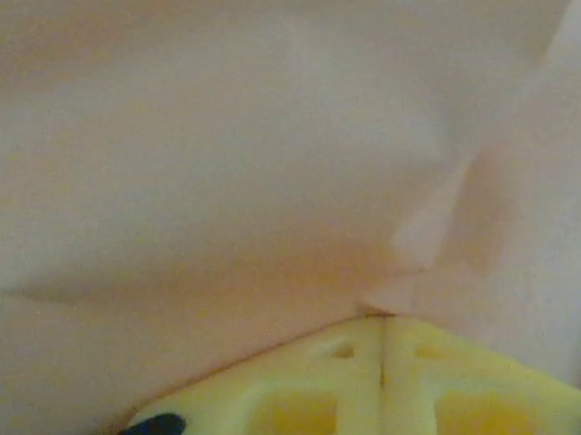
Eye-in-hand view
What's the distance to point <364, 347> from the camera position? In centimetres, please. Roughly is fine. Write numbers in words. Eight centimetres.
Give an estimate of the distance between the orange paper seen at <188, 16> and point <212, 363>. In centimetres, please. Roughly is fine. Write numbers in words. Five centimetres.
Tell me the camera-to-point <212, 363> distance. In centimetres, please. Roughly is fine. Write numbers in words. Eight centimetres.
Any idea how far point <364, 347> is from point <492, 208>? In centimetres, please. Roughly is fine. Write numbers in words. Three centimetres.
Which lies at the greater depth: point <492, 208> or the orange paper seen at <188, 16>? Point <492, 208>.
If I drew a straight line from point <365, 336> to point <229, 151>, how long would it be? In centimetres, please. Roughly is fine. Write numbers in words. Three centimetres.
